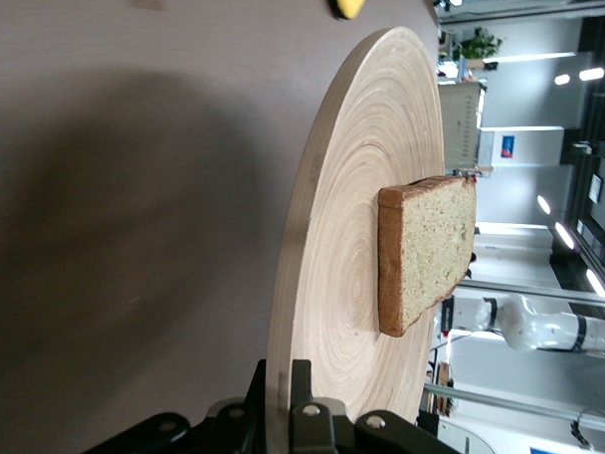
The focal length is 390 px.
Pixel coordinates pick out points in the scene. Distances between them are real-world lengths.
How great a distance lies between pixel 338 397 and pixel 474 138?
1.032 metres

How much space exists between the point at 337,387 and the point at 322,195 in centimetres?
12.3

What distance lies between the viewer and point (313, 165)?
13.3 cm

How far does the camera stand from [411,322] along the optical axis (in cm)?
30.2

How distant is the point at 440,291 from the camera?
13.19 inches

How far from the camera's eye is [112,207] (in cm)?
17.9

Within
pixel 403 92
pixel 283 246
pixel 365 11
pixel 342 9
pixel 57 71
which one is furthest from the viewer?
pixel 365 11

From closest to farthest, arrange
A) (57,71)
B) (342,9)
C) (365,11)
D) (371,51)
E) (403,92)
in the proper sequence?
(57,71) → (371,51) → (403,92) → (342,9) → (365,11)

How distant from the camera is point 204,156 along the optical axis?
23.8 cm

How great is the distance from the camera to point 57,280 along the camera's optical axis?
15.6 centimetres

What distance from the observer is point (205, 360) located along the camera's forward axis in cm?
25.2

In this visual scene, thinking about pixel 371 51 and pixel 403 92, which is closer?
pixel 371 51

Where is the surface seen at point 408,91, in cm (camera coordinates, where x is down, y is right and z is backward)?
(-9.1, 7.1, -25.8)

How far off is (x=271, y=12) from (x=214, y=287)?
0.216 metres

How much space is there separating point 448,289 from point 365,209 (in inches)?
5.64

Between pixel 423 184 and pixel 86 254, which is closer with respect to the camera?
pixel 86 254

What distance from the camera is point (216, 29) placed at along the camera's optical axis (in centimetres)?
24.2

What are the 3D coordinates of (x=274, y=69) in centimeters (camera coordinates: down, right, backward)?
(-12.8, -2.3, -31.6)

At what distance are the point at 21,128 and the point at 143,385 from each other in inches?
5.34

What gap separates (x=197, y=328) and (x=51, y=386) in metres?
0.093

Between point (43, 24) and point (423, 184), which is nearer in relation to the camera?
point (43, 24)

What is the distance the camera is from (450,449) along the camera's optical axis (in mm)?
96

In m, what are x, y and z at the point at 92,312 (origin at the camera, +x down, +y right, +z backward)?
(0.038, -0.094, -0.172)
